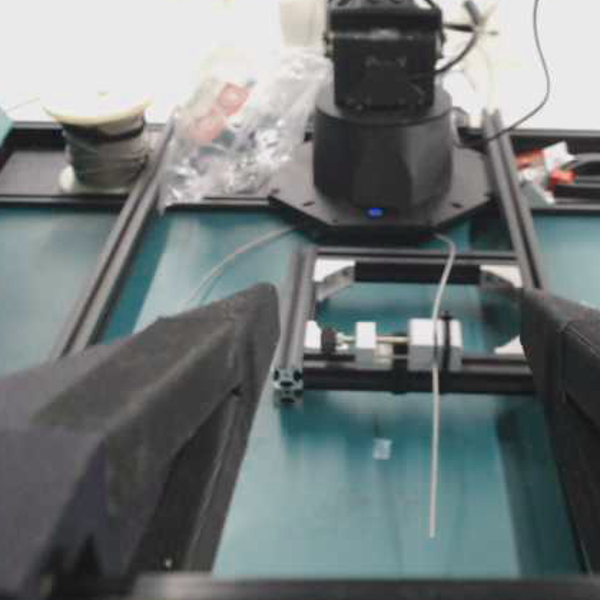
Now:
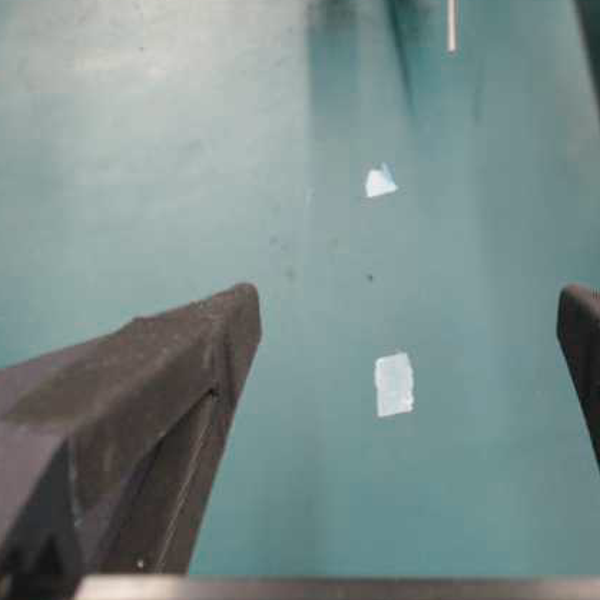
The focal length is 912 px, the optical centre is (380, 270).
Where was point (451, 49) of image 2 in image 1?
[428, 532]
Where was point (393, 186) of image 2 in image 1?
out of view
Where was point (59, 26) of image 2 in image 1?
hidden
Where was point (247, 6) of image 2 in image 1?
[296, 487]
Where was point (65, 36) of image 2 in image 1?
hidden
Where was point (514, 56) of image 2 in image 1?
[469, 541]
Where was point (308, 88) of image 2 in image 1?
[334, 550]
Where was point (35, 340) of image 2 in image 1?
out of view
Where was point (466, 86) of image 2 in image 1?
[436, 559]
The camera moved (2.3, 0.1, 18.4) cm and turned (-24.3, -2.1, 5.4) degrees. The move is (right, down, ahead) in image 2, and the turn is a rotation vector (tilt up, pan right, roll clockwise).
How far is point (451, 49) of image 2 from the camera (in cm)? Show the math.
Same point in image 1: (428, 532)
Lens distortion: small
Corrected for the turn = (428, 532) rotated by (24.3, 2.1, -5.4) degrees = (466, 131)
Shift in y = 131 − 49 = 82 px
Pixels from centre = 131 − 270 = -139 px
Depth = (focal length × move down − pixels from centre × move ahead) / shift = (912 × 0.1 − (-139) × 18.4) / 82 = (91.2 − (-2557.6)) / 82 = 2648.8 / 82 = 32.3 cm
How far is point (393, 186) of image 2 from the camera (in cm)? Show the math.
Same point in image 1: out of view, so can't triangulate
Estimated depth ≈ 28.8 cm
